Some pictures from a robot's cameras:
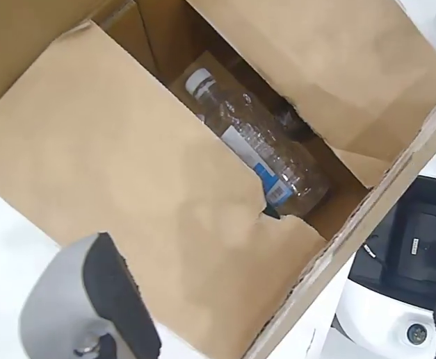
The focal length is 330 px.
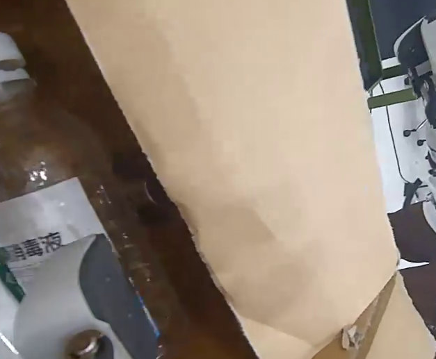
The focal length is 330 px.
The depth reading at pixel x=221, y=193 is 134 millimetres.
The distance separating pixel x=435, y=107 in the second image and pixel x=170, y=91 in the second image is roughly 226 millimetres.
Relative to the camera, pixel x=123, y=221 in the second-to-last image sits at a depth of 229 millimetres.
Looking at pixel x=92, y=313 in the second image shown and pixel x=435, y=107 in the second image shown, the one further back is pixel x=435, y=107 in the second image shown.
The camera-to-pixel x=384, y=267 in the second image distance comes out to 176 millimetres.
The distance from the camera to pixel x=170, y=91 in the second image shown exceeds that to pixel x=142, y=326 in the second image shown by 22 millimetres.
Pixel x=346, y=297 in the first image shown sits 675 millimetres from the camera.
